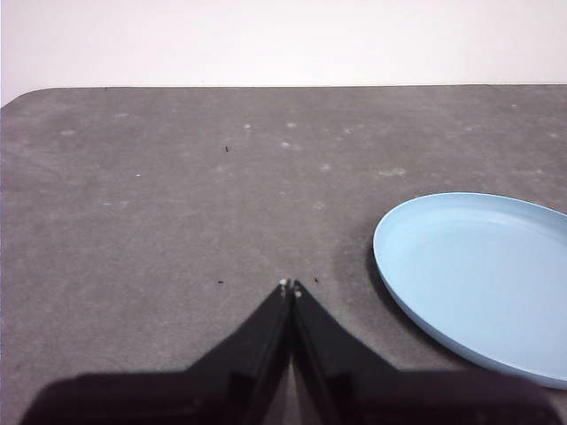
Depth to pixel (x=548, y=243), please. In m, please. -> ~0.346 meters.
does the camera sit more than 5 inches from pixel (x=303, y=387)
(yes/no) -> No.
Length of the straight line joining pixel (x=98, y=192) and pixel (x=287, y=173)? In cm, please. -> ~19.8 centimeters.
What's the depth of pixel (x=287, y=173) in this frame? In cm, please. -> ~45.7 centimeters.
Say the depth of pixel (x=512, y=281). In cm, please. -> ~30.9 centimeters.
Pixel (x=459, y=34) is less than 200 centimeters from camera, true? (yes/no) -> Yes.
